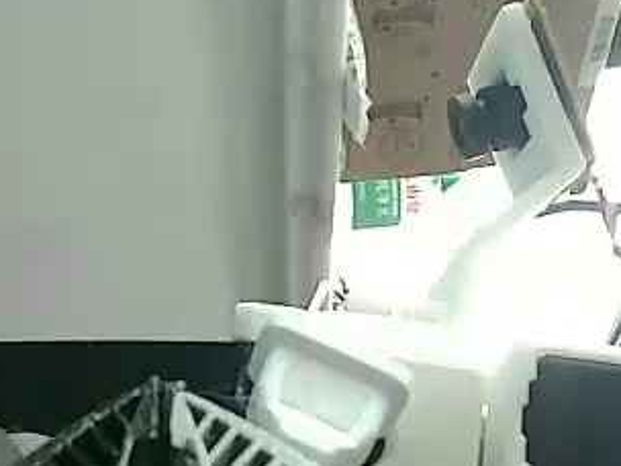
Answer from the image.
<question>Find the distance between the point at (x=31, y=276) and the camera. In mm, please. Answer in JSON.</question>
<answer>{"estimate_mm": 609}</answer>
<question>Does the point at (x=291, y=160) sit beyond the 670 mm mark from the camera? Answer in JSON.</question>
<answer>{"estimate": false}</answer>
<question>Is the point at (x=41, y=223) nearer the camera than the point at (x=182, y=422), or is it the reverse? Answer in JSON.</question>
<answer>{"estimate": "point at (x=182, y=422)"}</answer>
<question>How distant is the point at (x=176, y=268) from the point at (x=291, y=160)? In mm, please. Answer in JSON.</question>
<answer>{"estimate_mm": 135}</answer>
<question>Is the point at (x=385, y=29) nearer to the camera than the point at (x=176, y=268), or the other way round? Answer in JSON.</question>
<answer>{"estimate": "point at (x=385, y=29)"}</answer>
<question>Can you tell how far the point at (x=231, y=252) is from the camera? In mm, please. Answer in JSON.</question>
<answer>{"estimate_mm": 599}</answer>
